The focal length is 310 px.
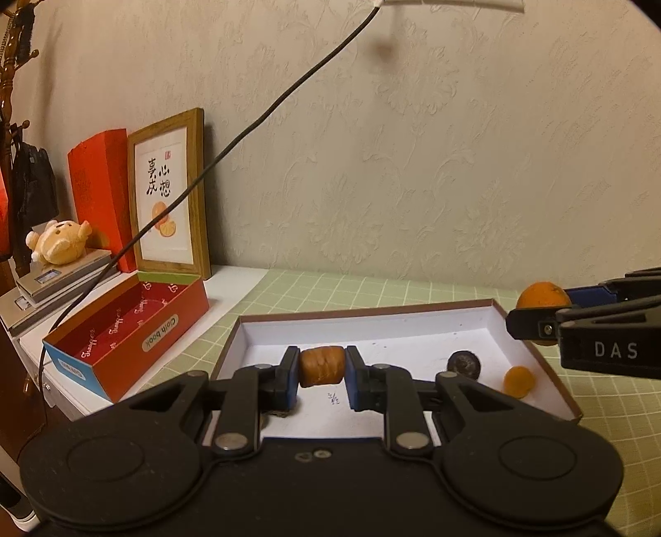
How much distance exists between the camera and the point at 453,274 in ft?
1.689

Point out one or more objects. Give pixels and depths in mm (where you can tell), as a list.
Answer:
- red bag (99,182): 589 mm
- dark round fruit (464,364): 288 mm
- small brown wrinkled fruit (322,366): 138 mm
- black cable (248,128)
- orange (541,294): 154 mm
- plush toy (58,242)

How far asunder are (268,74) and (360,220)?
0.326m

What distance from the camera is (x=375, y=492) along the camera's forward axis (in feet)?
0.152

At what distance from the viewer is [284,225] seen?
589mm

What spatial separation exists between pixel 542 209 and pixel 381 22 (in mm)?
410

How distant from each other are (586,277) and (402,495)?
601mm

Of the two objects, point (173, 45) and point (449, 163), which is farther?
point (173, 45)

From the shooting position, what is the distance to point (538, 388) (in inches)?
9.55

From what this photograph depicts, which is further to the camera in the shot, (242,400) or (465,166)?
(465,166)

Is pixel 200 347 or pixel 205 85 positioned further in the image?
pixel 205 85

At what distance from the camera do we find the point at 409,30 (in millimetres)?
358

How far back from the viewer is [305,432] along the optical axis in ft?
0.859

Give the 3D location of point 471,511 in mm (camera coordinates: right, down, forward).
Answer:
(26, 41, 38)

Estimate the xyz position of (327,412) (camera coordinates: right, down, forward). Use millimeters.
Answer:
(3, 130, 282)

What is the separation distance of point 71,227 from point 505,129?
38.50 inches

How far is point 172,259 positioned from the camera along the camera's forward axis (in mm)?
619

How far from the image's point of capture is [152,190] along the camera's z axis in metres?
0.594
